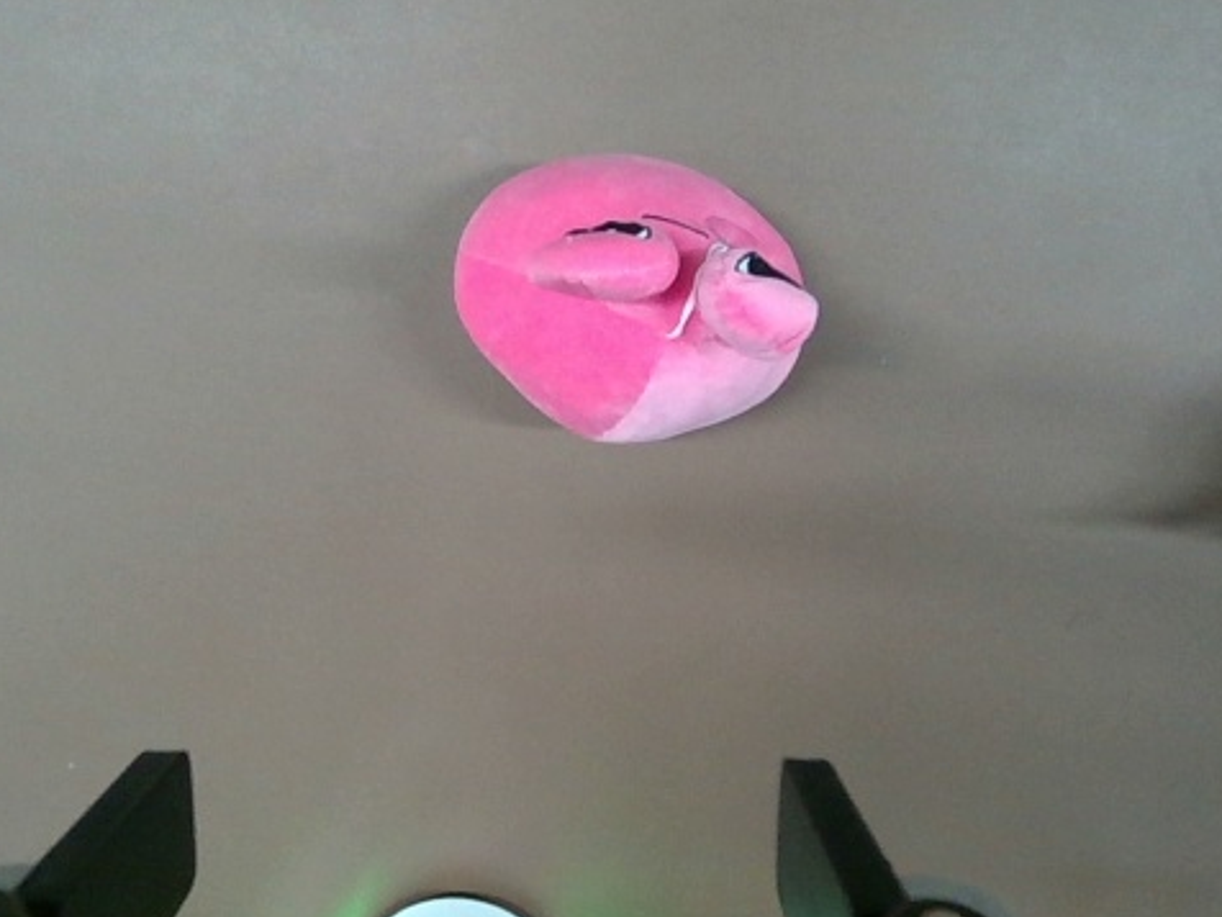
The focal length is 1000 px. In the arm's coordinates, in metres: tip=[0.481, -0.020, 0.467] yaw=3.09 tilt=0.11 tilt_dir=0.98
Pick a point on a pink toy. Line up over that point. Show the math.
Pink toy: at (630, 294)
Where the gripper would land: (573, 412)
Gap right in the image ~ 0.031 m
Gap up in the image ~ 0.078 m
Image right, in the arm's axes = (cos(yaw), sin(yaw)) = (cos(3.09), sin(3.09)) = (-0.999, 0.052)
Image up, in the arm's axes = (-sin(yaw), cos(yaw)) = (-0.052, -0.999)
Move = gap right * image right + gap up * image up = 0.031 * (-0.999, 0.052) + 0.078 * (-0.052, -0.999) = (-0.035, -0.076) m
New position = tip + move = (0.481, -0.020) + (-0.035, -0.076) = (0.446, -0.096) m
Length of the move = sqrt((-0.035)**2 + (-0.076)**2) = 0.084 m
Lined up to begin with (within 0.02 m)? 0.084 >= 0.02, so no
